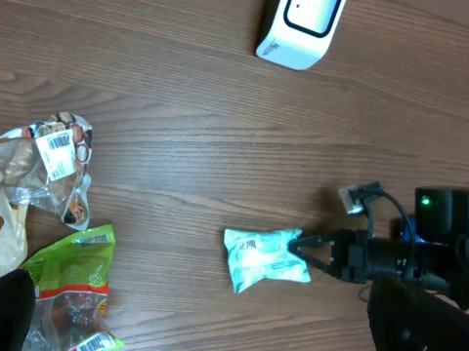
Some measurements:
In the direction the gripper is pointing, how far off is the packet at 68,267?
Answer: 21.5 centimeters
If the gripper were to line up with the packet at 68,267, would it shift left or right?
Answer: left
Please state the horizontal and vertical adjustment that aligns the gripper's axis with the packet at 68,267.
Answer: left by 15.0 centimeters; down by 18.8 centimeters
